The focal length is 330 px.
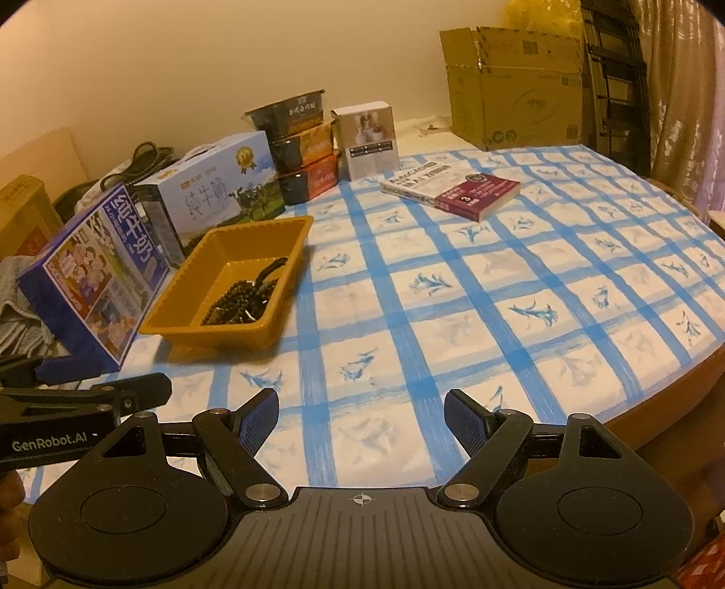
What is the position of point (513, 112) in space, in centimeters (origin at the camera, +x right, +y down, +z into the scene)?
(44.9, -59.4, 80.1)

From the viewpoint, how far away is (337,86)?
3.671 ft

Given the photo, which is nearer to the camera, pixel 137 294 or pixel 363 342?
pixel 363 342

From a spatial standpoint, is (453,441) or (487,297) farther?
(487,297)

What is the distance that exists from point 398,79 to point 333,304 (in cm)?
115.8

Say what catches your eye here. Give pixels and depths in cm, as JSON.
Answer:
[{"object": "tray", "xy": [190, 295], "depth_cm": 49.5}]

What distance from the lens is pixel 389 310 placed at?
436mm

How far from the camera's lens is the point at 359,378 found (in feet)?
1.19

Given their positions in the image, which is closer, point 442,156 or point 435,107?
point 442,156

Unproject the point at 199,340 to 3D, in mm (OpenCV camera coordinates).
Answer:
(-212, 35, 406)

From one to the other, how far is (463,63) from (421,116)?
475 mm

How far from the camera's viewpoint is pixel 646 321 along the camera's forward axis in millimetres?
337

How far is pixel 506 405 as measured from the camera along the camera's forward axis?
0.30m

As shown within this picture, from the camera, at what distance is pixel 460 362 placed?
1.166ft

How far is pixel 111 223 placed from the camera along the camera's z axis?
1.500 feet

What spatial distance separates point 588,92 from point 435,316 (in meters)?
1.50

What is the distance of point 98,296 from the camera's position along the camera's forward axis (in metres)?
0.41

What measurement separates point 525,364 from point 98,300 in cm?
60.1
